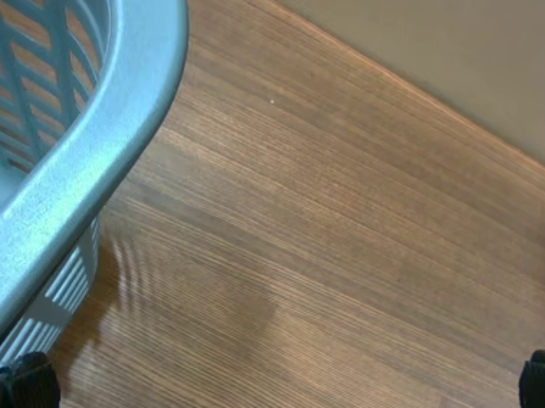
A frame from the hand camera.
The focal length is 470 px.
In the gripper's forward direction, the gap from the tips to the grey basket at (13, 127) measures 20.5 centimeters.
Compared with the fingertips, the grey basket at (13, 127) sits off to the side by 17.0 centimeters left.
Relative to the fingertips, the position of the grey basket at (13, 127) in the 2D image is higher.
